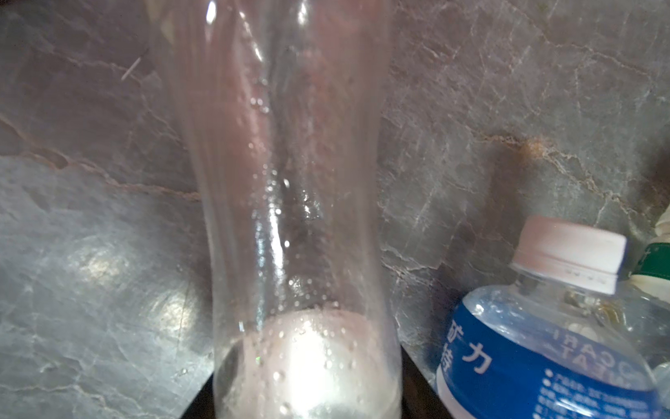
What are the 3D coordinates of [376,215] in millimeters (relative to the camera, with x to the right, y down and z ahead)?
(18, 2, 127)

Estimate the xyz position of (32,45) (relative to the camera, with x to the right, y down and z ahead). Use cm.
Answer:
(-10.0, -5.1, 8.2)

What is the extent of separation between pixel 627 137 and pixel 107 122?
25.8cm

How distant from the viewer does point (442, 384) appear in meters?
0.12

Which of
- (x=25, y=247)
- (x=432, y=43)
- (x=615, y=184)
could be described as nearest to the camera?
(x=25, y=247)

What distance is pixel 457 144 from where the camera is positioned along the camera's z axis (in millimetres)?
135

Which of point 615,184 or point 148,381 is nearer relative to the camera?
point 148,381

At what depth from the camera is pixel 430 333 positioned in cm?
14.4

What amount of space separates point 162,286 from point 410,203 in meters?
0.11

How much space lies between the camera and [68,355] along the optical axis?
0.320ft

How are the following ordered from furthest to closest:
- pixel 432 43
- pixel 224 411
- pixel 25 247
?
pixel 432 43 → pixel 25 247 → pixel 224 411

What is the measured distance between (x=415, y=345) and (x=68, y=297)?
0.15 metres

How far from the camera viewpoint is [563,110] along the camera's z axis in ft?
0.50

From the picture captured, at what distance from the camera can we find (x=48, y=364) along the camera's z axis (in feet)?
0.31

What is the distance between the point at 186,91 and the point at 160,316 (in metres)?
0.08

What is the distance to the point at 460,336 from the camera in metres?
0.12

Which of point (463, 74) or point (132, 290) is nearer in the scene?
point (132, 290)

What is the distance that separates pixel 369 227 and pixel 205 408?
8.6cm

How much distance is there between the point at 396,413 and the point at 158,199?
10.1cm

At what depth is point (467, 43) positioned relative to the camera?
0.13m

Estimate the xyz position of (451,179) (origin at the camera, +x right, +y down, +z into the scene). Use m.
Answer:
(0.055, -0.013, 0.137)

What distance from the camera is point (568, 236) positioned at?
0.11 m

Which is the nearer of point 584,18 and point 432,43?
point 432,43
